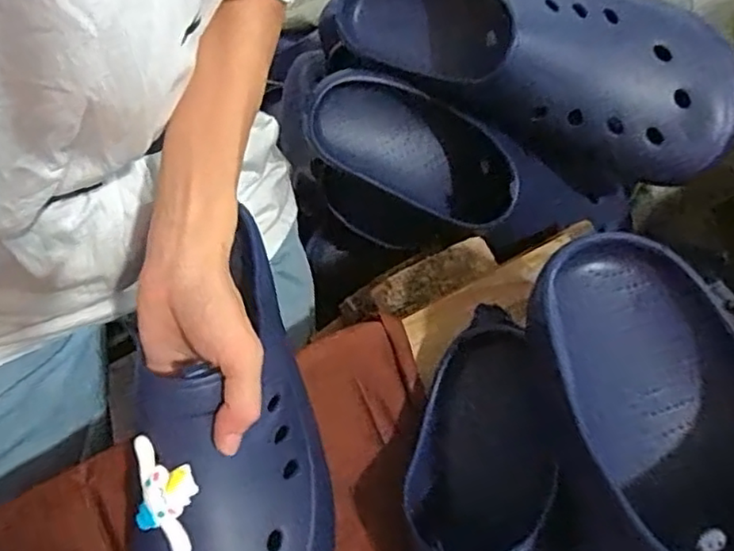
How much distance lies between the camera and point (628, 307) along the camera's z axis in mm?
373

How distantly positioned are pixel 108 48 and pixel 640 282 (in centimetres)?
29.7

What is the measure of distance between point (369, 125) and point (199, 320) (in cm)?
28.9

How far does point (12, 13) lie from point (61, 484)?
310 millimetres

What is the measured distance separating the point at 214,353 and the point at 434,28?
0.371 meters

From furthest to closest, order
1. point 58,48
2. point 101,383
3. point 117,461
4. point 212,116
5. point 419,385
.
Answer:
1. point 101,383
2. point 419,385
3. point 117,461
4. point 212,116
5. point 58,48

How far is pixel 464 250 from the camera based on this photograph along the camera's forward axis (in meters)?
0.532

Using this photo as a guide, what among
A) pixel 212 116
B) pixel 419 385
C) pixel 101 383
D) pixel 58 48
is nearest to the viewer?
pixel 58 48

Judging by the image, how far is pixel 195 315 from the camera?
1.071ft

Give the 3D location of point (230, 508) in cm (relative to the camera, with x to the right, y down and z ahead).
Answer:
(-7.8, 12.8, 35.2)

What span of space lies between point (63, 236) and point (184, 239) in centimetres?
15.0

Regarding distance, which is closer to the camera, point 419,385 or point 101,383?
point 419,385

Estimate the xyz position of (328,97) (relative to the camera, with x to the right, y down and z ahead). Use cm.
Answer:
(-3.6, -15.5, 54.2)

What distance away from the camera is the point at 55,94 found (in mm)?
266

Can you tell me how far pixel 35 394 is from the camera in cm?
50.4

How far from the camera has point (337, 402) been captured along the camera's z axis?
1.500ft

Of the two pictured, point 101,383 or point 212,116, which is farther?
point 101,383

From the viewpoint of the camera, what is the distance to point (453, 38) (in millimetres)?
554

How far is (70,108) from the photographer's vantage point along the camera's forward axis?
279mm

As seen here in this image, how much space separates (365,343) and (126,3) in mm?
290

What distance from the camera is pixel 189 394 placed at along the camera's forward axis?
343 mm

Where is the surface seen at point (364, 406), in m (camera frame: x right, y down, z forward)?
(-0.006, 0.089, 0.455)

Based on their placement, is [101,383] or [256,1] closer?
[256,1]
